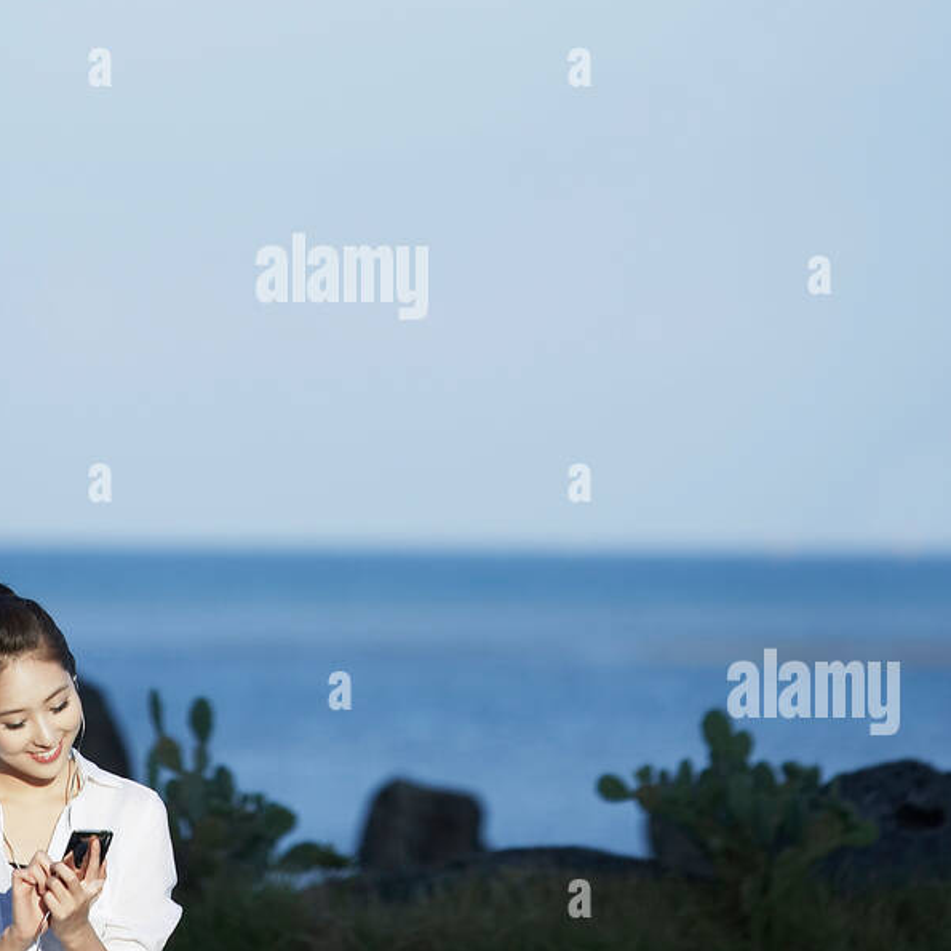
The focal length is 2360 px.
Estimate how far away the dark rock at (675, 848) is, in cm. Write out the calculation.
Edge pixels: (650, 818), (704, 878)
Actual size ≈ 34.9 cm
Size in pixels = sqrt((704 - 650)^2 + (878 - 818)^2) = 81 px
Depth = focal length * actual size / size in pixels = 2360 * 34.9 / 81 = 1016.8 cm
